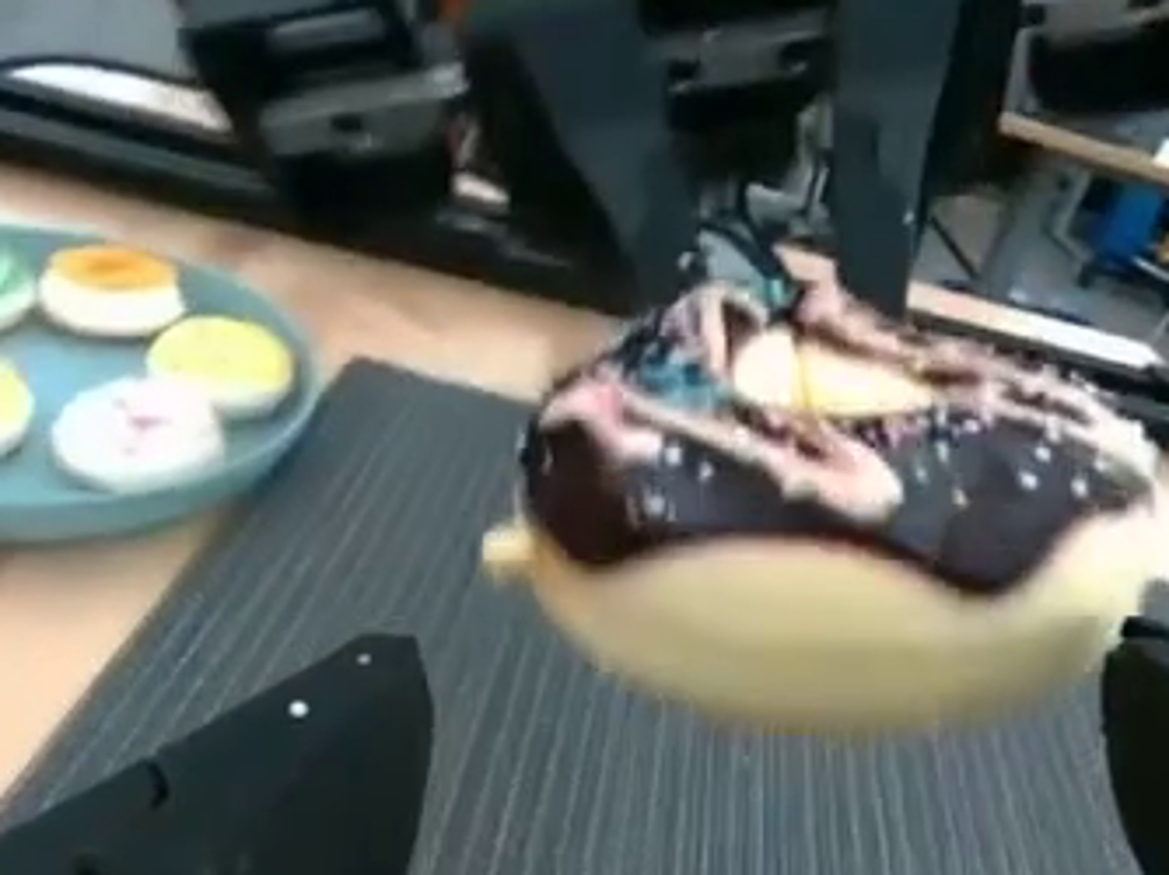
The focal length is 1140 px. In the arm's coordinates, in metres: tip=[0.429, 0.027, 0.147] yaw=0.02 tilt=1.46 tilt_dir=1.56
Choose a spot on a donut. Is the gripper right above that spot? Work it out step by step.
Donut: pixel (827, 537)
Where the gripper would land: (766, 662)
Offset right in the picture ≈ 0.002 m
Offset up in the picture ≈ 0.001 m
Picture right, in the arm's axes = (cos(yaw), sin(yaw)) = (cos(0.02), sin(0.02)) = (1.000, 0.020)
Picture up, in the arm's axes = (-sin(yaw), cos(yaw)) = (-0.020, 1.000)
Move = offset right * picture right + offset up * picture up = 0.002 * (1.000, 0.020) + 0.001 * (-0.020, 1.000) = (0.002, 0.001) m
Goal = tip + move = (0.429, 0.027) + (0.002, 0.001) = (0.431, 0.028) m
Length of the move = sqrt(0.002^2 + 0.001^2) = 0.002 m
Lined up (within 0.02 m)? 0.002 < 0.02, so yes
